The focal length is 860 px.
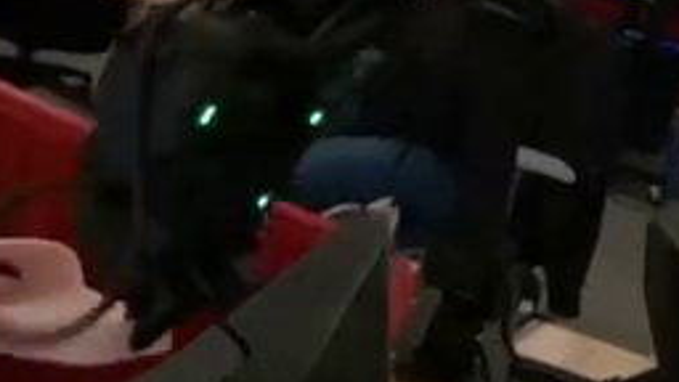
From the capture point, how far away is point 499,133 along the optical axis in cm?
74.0

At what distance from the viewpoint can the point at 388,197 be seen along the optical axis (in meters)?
1.914

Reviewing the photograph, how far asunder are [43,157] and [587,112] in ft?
4.769

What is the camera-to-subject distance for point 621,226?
371.2 centimetres

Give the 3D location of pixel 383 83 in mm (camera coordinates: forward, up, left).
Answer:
(2056, 259, -108)

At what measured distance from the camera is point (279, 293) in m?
0.083

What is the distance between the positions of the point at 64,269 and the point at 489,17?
1.194 feet

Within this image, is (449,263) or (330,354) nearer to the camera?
(330,354)

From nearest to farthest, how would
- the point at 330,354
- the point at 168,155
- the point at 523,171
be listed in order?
the point at 330,354
the point at 168,155
the point at 523,171

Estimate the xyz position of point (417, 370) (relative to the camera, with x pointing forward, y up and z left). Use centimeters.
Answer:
(88.8, -18.1, -8.2)

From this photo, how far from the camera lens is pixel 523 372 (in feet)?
2.946

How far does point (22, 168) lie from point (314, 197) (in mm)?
1216

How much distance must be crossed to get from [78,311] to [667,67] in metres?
3.863

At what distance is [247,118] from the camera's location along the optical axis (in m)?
0.438

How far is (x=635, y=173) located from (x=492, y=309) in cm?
353.4

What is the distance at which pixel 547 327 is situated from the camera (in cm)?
100.0

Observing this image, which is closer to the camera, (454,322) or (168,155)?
(168,155)

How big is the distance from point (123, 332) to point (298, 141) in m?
0.196

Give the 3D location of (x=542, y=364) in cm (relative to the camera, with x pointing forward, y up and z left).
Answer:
(91.0, -18.4, -21.6)

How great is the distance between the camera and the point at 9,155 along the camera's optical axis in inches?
27.94

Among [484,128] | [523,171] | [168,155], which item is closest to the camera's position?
[168,155]

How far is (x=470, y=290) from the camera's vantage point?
2.788 feet
